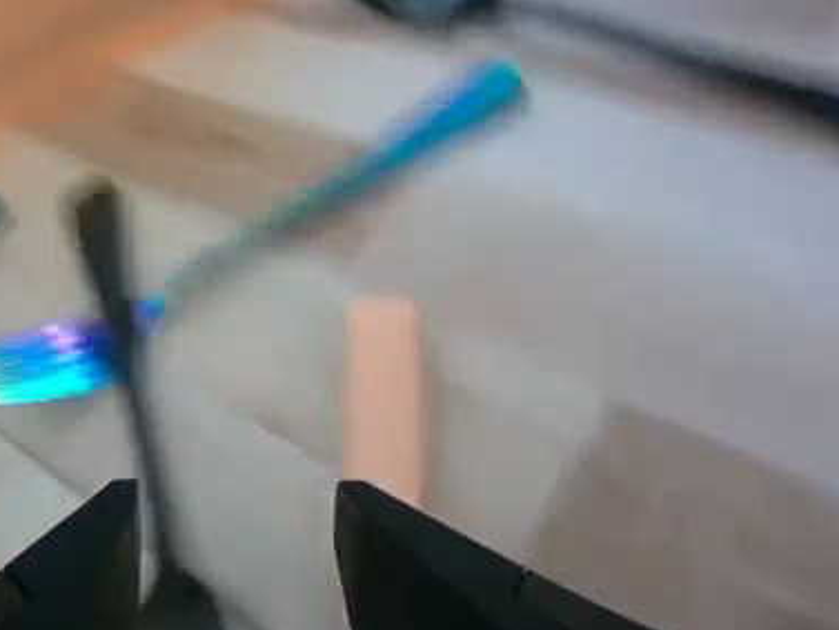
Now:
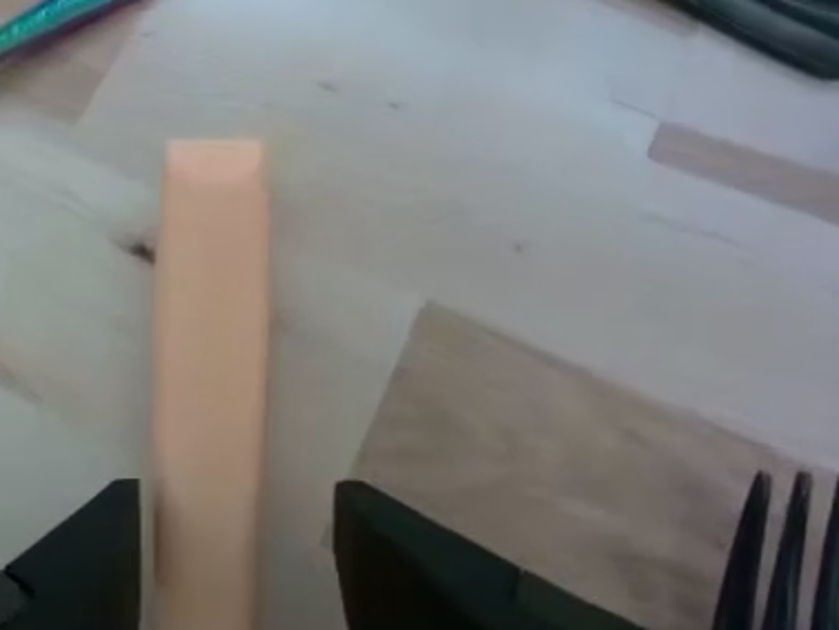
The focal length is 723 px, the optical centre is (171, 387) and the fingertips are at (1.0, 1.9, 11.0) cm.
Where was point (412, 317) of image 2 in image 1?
[597, 408]
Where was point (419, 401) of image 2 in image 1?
[603, 475]
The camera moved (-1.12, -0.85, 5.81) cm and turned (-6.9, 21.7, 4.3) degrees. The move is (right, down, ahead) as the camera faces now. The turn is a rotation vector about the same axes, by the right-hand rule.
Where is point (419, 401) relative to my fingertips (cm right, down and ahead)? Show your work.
Same point in image 1: (603, 475)
Lens distortion: small
Corrected for the turn = (603, 475) rotated by (6.9, -21.7, -4.3) degrees = (288, 362)
Parallax in x = 288 - 419 = -131 px
Pixels from centre = 288 - 171 = 117 px
Depth = (focal length * move right - pixels from centre * move ahead) / parallax = (723 * (-1.12) - 117 * 5.81) / (-131) = (-809.76 - 679.77) / (-131) = -1489.53 / (-131) = 11.4 cm
Right of the camera = (x - centre x) * depth / focal length = (419 - 171) * 11.4 / 723 = 3.9 cm
Down from the camera = (y - centre y) * depth / focal length = (401 - 387) * 11.4 / 723 = 0.2 cm
Offset = (right, down, depth) - fingertips = (3.9, 0.2, 11.4) - (1.0, 1.9, 11.0) = (2.9, -1.7, 0.4) cm
Would closing now pinch that exact spot? maybe
